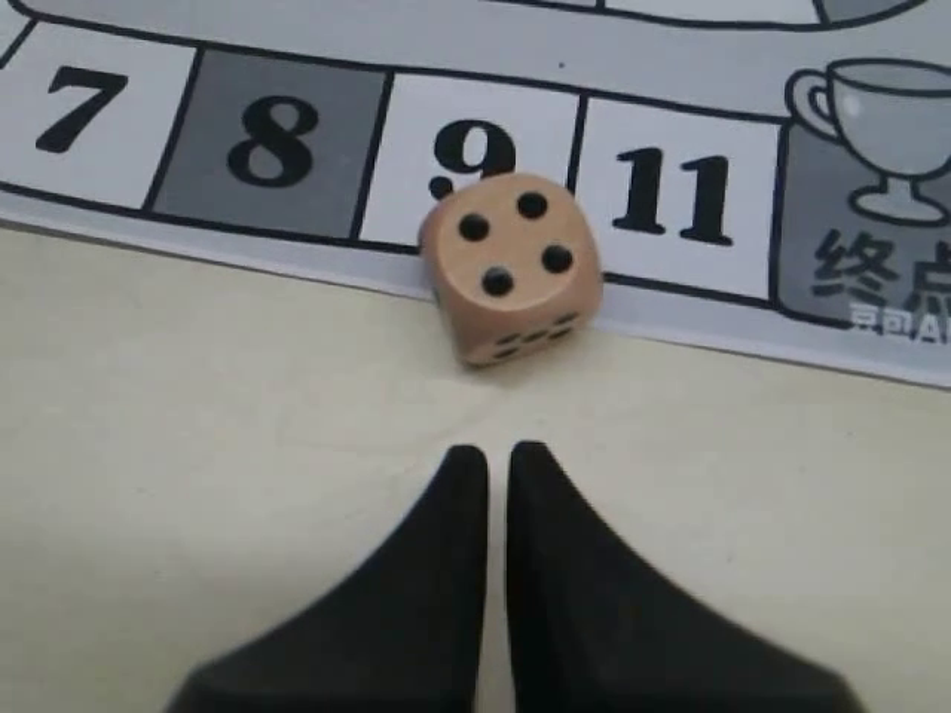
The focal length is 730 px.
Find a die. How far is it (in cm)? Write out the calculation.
Position in the image: (508, 268)
Edges: (482, 180), (543, 345)
Apparent size = √((543 − 482)² + (345 − 180)²) = 176 px
True size ≈ 3.4 cm
Depth = focal length × true size / apparent size = 730 × 3.4 / 176 = 14.1 cm
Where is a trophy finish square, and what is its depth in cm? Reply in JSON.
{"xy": [877, 208], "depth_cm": 16.4}
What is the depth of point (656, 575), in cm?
7.8
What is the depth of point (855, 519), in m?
0.143
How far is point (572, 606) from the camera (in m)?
0.069
